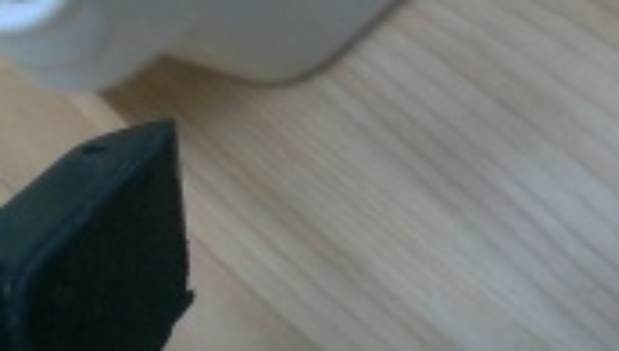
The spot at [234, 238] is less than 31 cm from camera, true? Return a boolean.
true

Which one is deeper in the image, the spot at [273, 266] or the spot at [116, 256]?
the spot at [273, 266]

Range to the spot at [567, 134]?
approximately 15.8 cm

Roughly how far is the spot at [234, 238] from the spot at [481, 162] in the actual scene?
approximately 5.2 cm

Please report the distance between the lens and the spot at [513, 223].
approximately 14.9 cm

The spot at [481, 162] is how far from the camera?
approximately 15.8 cm

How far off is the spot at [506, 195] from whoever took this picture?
approximately 15.3 cm

